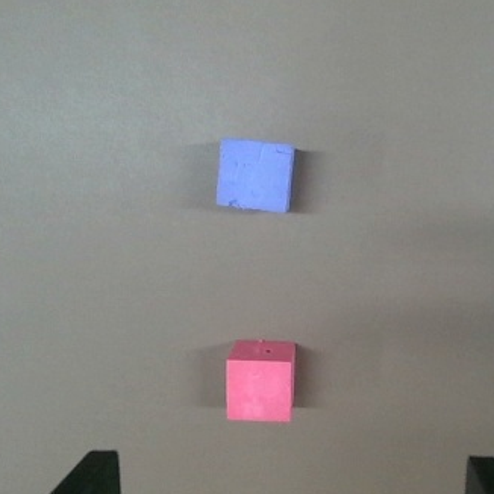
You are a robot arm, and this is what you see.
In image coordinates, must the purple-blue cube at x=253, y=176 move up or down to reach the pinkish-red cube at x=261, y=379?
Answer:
Down
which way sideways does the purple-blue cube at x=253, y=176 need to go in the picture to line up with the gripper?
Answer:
Right
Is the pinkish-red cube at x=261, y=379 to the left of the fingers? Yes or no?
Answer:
Yes
